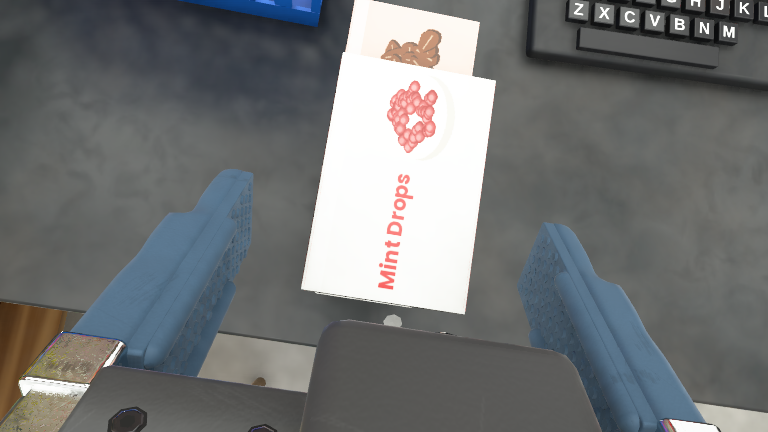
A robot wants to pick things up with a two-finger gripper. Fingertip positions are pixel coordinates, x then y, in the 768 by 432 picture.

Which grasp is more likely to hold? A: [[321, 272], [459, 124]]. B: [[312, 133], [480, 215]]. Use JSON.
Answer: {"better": "B", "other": "too_narrow"}

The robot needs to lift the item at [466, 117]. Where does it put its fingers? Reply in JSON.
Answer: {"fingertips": [[298, 177], [486, 209]]}

